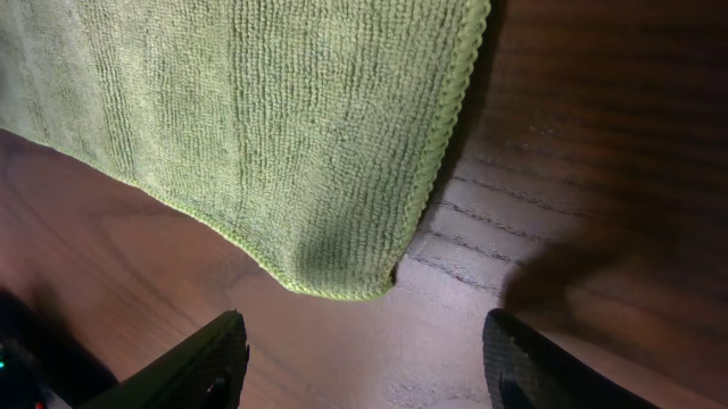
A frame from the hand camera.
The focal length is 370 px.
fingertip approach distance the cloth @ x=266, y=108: 4.2 cm
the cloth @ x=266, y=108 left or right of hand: left
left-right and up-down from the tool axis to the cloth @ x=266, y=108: left: 2.9 cm, then up: 5.1 cm
